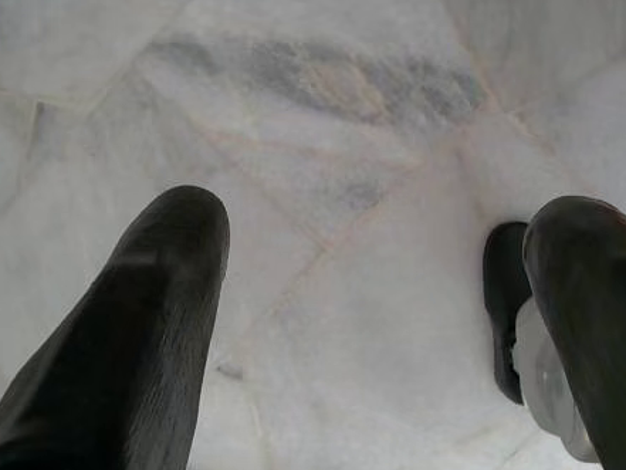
How far is the spot at pixel (141, 46) from where the picture was taken? Use mm. Tell me briefly.
Answer: The depth is 676 mm.
In this photo, does the spot at pixel (294, 421) lie less than 400 mm from the point the shot was taken from? Return a boolean.
Answer: false
Is the camera more than 1600 mm away from the spot at pixel (423, 347)? Return a boolean.
Answer: false
